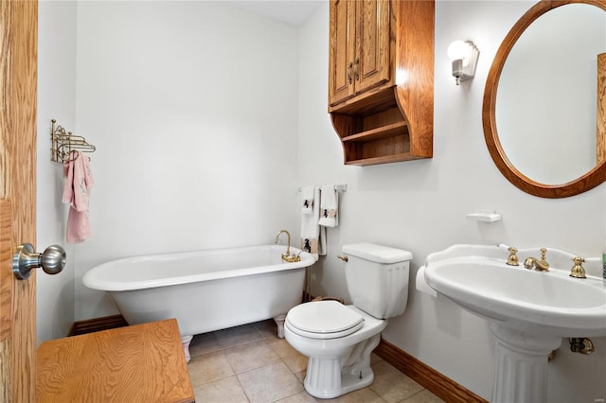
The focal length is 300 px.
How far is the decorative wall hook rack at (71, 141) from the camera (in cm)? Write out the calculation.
Edges: (50, 148), (96, 148)
True span ≈ 29.7 cm
Span in pixels = 96 - 50 = 46 px
Depth = focal length · true span / span in pixels = 300 · 29.7 / 46 = 193.7 cm
